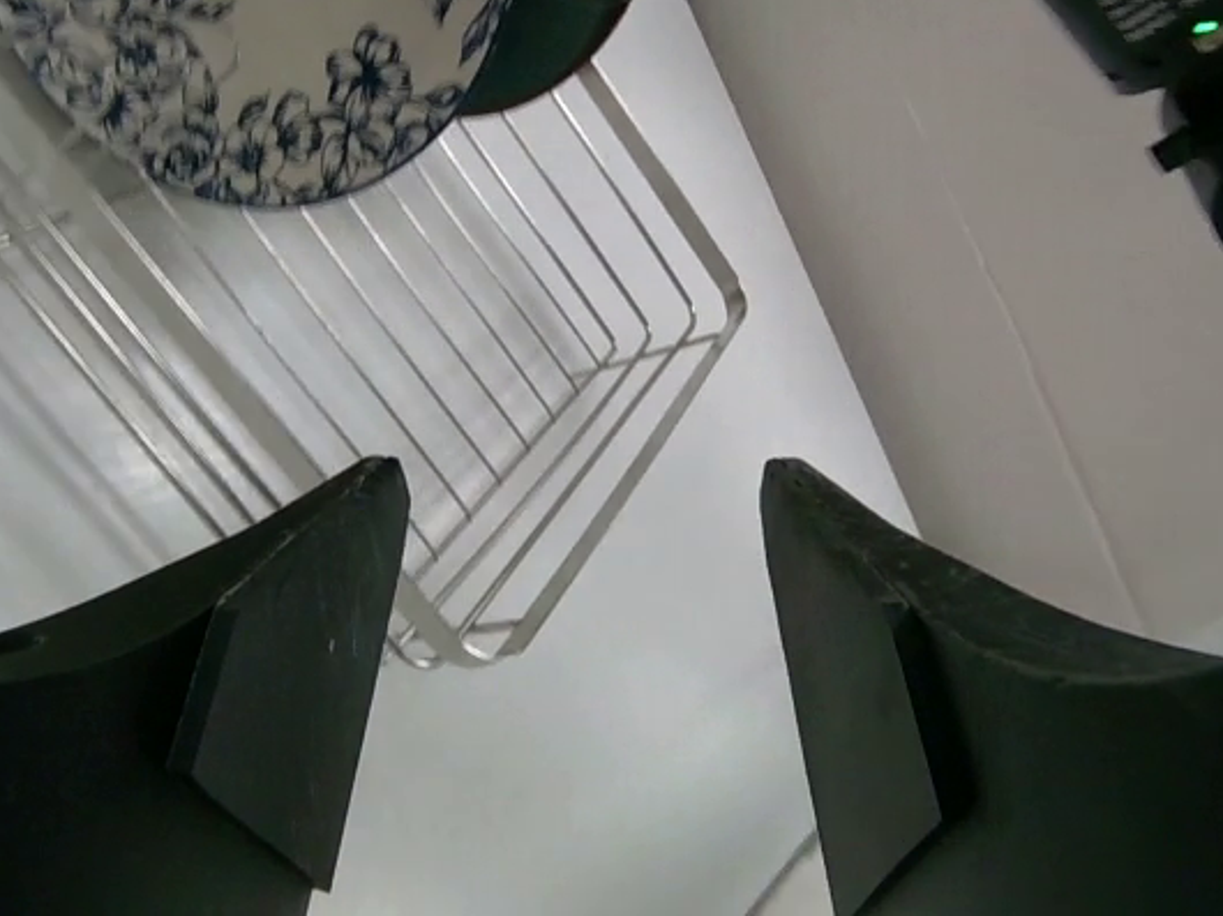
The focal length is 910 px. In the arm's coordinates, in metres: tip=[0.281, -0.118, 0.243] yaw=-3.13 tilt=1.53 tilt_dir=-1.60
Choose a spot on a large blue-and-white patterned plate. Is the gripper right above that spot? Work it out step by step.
Large blue-and-white patterned plate: pixel (231, 26)
Going straight down, the gripper lands at: (61, 734)
Offset right in the picture ≈ -0.047 m (as if seen from straight overhead; perspective puts the point's pixel right of the landing spot)
Offset up in the picture ≈ 0.235 m
Picture right, in the arm's axes = (cos(yaw), sin(yaw)) = (cos(-3.13), sin(-3.13)) = (-1.000, -0.012)
Picture up, in the arm's axes = (-sin(yaw), cos(yaw)) = (0.012, -1.000)
Move = offset right × picture right + offset up × picture up = -0.047 × (-1.000, -0.012) + 0.235 × (0.012, -1.000) = (0.050, -0.234) m
New position = tip + move = (0.281, -0.118) + (0.050, -0.234) = (0.331, -0.352) m
Length of the move = √(0.050² + (-0.234)²) = 0.239 m
Lined up (within 0.02 m)? 0.239 ≥ 0.02, so no
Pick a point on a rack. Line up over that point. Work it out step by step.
Rack: pixel (508, 317)
Going straight down, the gripper lands at: (61, 734)
Offset right in the picture ≈ 0.163 m
Offset up in the picture ≈ 0.263 m
Picture right, in the arm's axes = (cos(yaw), sin(yaw)) = (cos(-3.13), sin(-3.13)) = (-1.000, -0.012)
Picture up, in the arm's axes = (-sin(yaw), cos(yaw)) = (0.012, -1.000)
Move = offset right × picture right + offset up × picture up = 0.163 × (-1.000, -0.012) + 0.263 × (0.012, -1.000) = (-0.160, -0.265) m
New position = tip + move = (0.281, -0.118) + (-0.160, -0.265) = (0.121, -0.383) m
Length of the move = √((-0.160)² + (-0.265)²) = 0.310 m
Lined up to begin with (within 0.02 m)? 0.310 ≥ 0.02, so no
